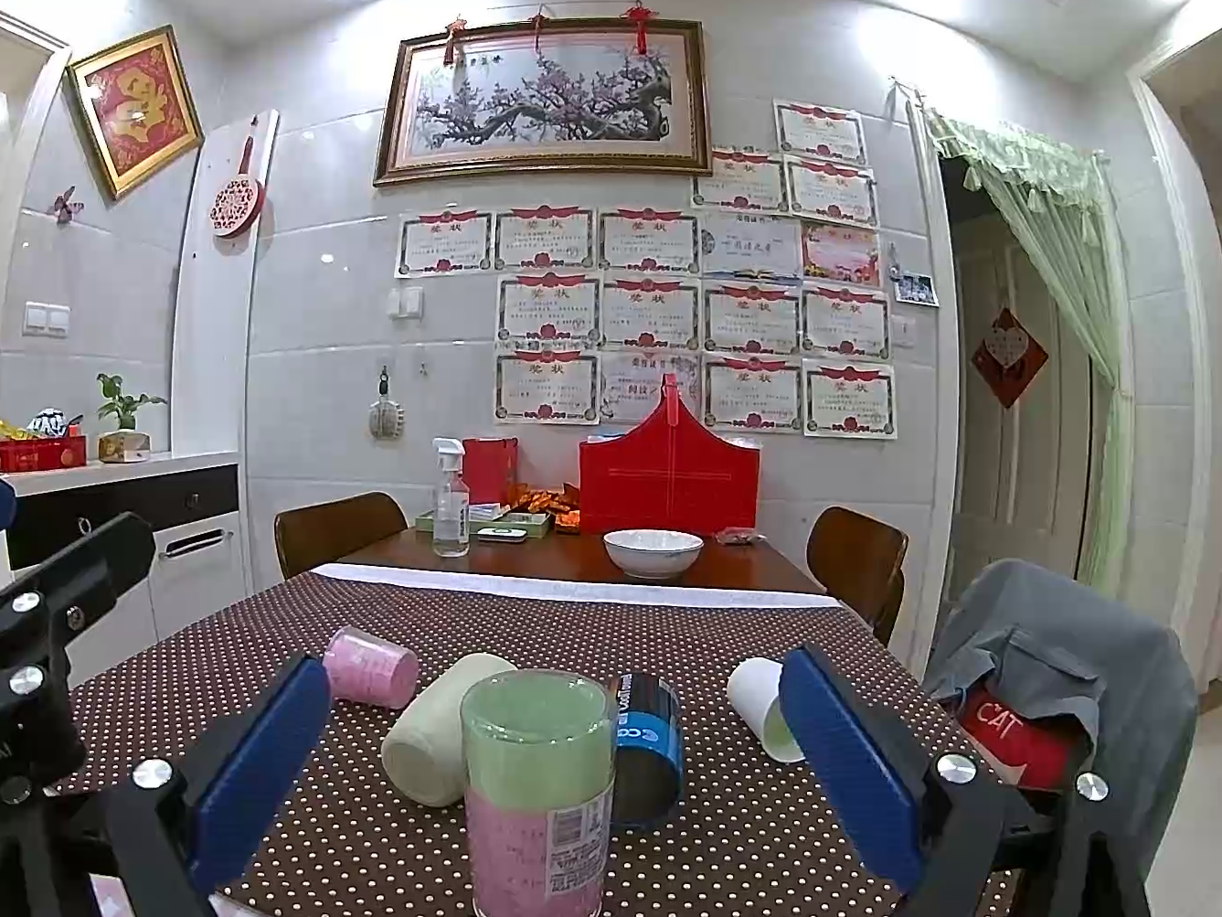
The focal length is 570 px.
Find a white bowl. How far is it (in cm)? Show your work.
Location: (654, 553)
Endpoints: (607, 552), (697, 558)
Apparent span = √((697 − 607)² + (558 − 552)²) = 90 px
Physical span ≈ 14.9 cm
Distance from the camera = focal length × physical span / apparent span = 570 × 14.9 / 90 = 94.4 cm
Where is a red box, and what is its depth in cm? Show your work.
Location: (669, 476)
Endpoints: (578, 453), (759, 458)
Apparent span = √((759 − 578)² + (458 − 453)²) = 181 px
Physical span ≈ 41.9 cm
Distance from the camera = focal length × physical span / apparent span = 570 × 41.9 / 181 = 132.0 cm
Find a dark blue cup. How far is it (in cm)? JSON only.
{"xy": [647, 747], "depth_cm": 30.8}
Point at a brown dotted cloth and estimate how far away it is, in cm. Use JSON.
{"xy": [734, 888], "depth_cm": 24.9}
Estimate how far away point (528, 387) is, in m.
1.482
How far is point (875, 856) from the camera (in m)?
0.068
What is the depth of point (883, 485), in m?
1.386
